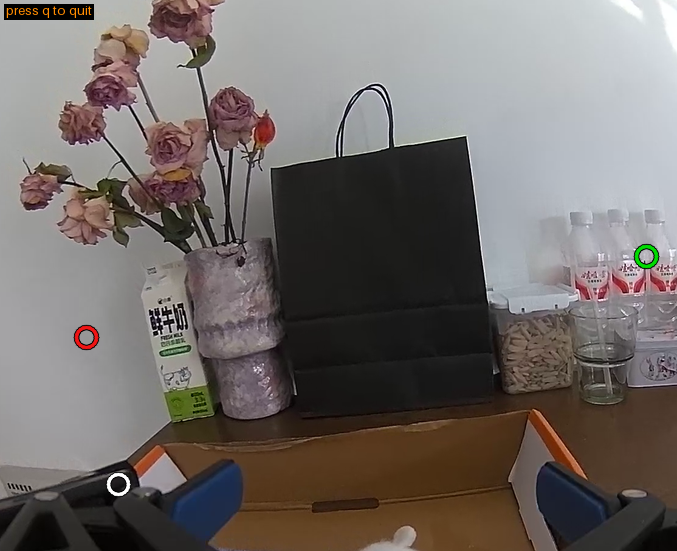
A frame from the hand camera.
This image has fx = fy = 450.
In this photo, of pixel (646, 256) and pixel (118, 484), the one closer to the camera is pixel (118, 484).
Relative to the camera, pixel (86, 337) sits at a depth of 783mm.
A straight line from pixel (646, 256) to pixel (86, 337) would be 974mm long.
